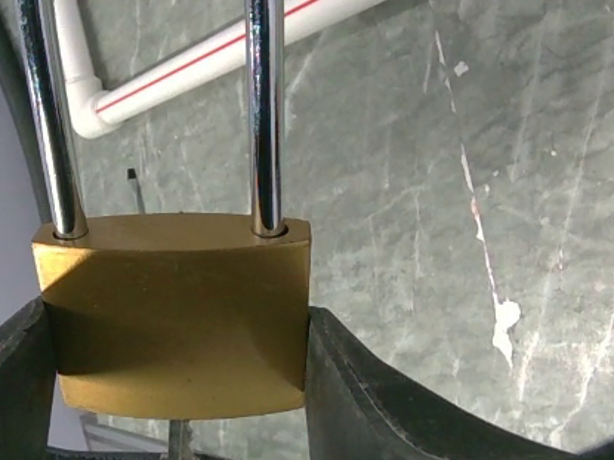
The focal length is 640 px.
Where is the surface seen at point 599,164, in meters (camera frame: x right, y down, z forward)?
(0.125, -0.028, 0.301)

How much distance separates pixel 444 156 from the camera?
348mm

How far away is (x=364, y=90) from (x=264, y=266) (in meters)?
0.257

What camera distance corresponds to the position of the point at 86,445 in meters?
0.727

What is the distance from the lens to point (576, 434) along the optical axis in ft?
1.106

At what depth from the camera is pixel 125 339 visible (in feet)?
0.436

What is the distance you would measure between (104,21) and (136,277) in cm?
45.2

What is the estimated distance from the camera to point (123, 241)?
0.129 m

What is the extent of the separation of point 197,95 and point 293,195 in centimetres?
11.0

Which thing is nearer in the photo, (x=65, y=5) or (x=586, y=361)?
(x=586, y=361)

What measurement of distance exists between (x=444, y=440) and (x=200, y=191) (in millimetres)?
426

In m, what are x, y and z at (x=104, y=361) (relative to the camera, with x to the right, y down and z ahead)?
(-0.044, 0.029, 0.135)

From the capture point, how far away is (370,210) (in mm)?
387

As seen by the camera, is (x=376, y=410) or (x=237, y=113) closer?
(x=376, y=410)

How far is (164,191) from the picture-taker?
1.690ft

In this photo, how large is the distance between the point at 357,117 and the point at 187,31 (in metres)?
0.158

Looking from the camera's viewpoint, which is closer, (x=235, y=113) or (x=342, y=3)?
(x=342, y=3)

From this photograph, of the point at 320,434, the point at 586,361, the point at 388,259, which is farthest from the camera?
the point at 388,259

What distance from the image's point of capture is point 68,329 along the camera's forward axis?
5.19 inches

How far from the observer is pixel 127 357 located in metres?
0.135

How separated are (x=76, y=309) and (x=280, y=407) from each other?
0.166 ft

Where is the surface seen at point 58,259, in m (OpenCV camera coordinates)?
(-0.051, 0.006, 0.125)

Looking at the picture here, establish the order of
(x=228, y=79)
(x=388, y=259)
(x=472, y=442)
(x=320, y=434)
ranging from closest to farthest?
(x=472, y=442) < (x=320, y=434) < (x=388, y=259) < (x=228, y=79)
